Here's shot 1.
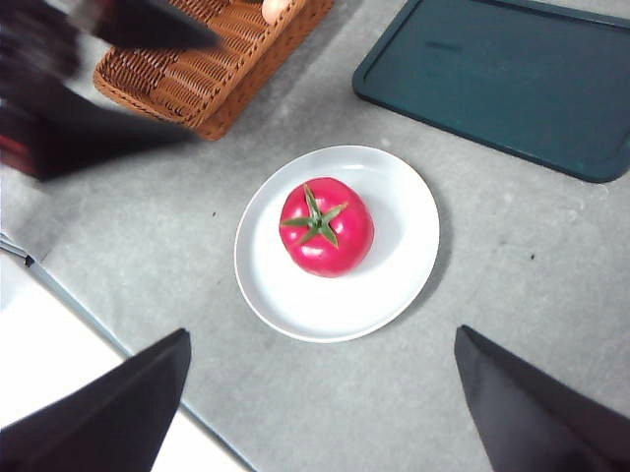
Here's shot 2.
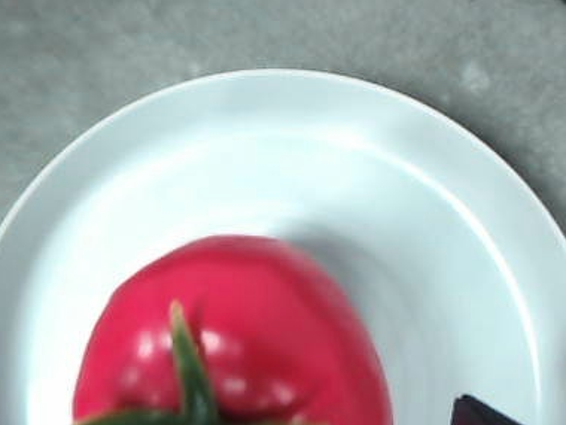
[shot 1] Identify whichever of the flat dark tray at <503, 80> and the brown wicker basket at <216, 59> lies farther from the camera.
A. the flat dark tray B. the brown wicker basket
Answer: B
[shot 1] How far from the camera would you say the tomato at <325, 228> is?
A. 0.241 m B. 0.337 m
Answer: B
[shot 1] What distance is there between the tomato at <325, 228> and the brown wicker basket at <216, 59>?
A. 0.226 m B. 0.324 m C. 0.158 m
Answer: B
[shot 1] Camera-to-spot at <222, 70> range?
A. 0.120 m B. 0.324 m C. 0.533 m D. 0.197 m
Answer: C
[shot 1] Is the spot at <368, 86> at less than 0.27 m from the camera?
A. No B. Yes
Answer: A
